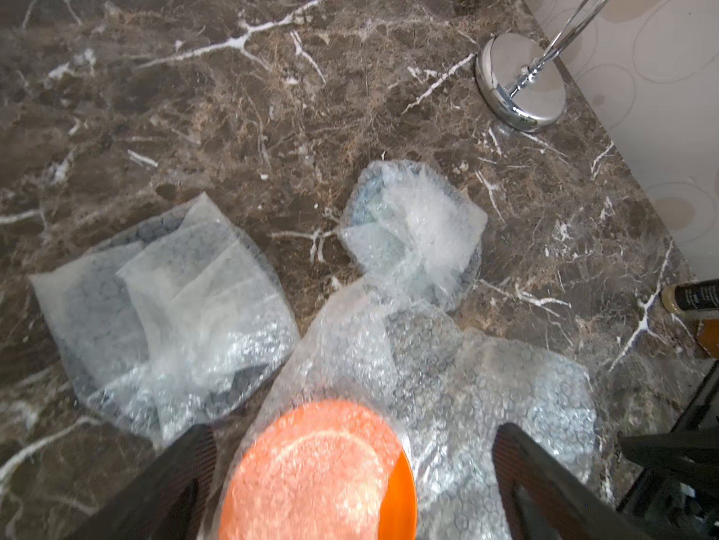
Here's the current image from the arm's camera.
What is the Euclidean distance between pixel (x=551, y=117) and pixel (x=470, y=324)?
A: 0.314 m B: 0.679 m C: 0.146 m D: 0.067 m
A
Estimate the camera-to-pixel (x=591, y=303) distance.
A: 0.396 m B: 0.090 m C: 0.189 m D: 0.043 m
A
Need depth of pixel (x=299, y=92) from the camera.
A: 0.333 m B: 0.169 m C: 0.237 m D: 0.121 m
A
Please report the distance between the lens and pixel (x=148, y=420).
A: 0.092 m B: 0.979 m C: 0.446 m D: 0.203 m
D
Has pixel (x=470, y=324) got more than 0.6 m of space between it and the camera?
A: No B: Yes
A
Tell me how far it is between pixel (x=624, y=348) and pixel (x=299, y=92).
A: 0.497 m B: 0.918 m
A
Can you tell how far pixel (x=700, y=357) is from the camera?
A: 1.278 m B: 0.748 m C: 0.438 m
C
